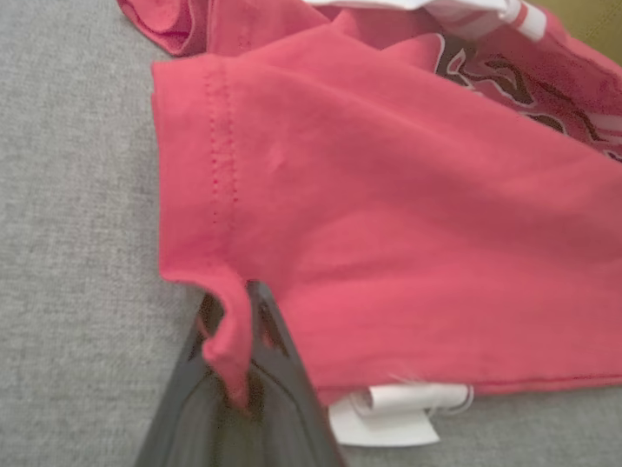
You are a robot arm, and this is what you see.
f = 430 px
Which is nearer to us in this shot, the surface at (400, 218) or the surface at (142, 276)?
=> surface at (142, 276)
what depth is the surface at (303, 319) at
Answer in cm. Just the number.
=> 10.6
Distance of the surface at (342, 71) from the lens in cm? Just the number.
=> 13.7
How far is the surface at (171, 354) from where the picture was taken in cm? Just the number.
=> 9.0
The surface at (453, 167) — depth in cm? Just the number.
=> 13.4
Please determine how far apart the surface at (171, 354) and the surface at (453, 167) are. Answer in cm. Just the number.
=> 9.6
How far is the surface at (342, 71) located from the surface at (400, 218) in cm? Just the number.
=> 4.9
Estimate the camera's range to the surface at (299, 83). Answer in cm. Just the number.
=> 11.6
